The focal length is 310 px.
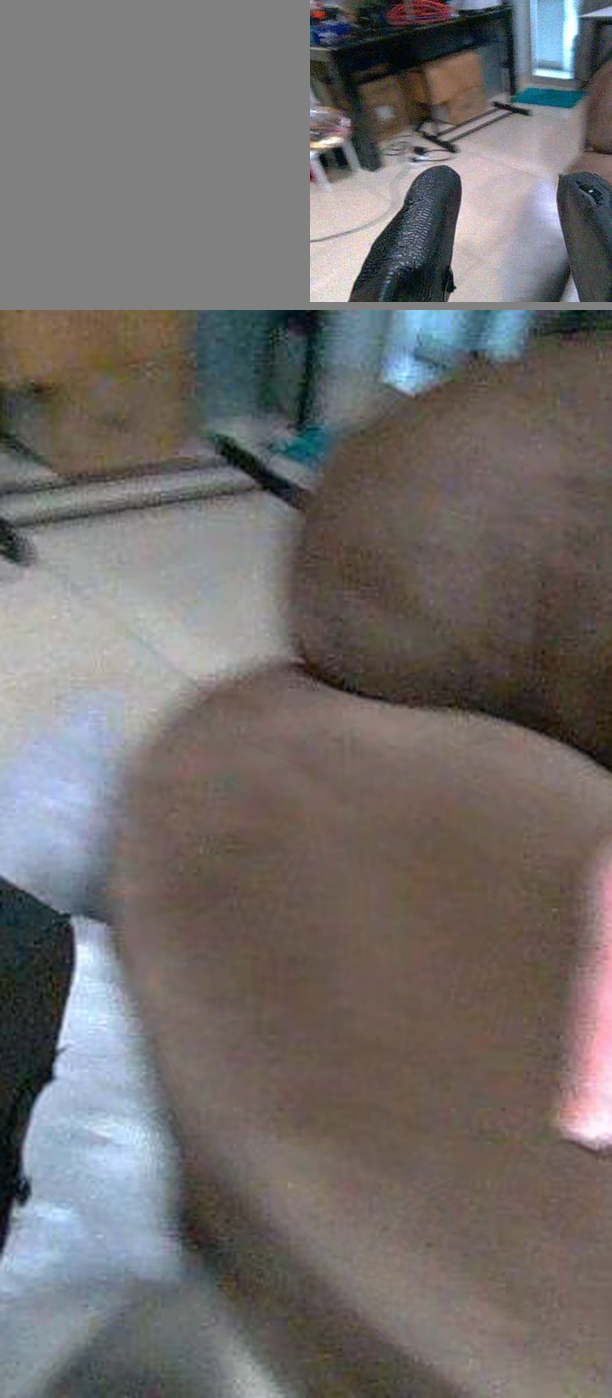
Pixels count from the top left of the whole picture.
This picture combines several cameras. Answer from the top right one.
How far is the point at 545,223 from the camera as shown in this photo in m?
0.734

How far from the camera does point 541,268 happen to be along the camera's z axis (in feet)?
2.459

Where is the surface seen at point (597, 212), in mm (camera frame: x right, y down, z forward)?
(32, 15, 70)

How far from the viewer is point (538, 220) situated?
2.481 ft

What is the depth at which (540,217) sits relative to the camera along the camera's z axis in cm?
75.7

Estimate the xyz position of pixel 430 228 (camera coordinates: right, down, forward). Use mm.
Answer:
(-6, 17, 67)

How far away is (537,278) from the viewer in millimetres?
770

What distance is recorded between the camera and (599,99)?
0.882 meters

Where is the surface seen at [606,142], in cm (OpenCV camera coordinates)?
(43.9, -2.4, 90.1)

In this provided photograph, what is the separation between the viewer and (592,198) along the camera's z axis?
0.074 m

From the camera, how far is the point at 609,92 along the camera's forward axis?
0.868 meters

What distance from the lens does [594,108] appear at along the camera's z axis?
89.2 centimetres
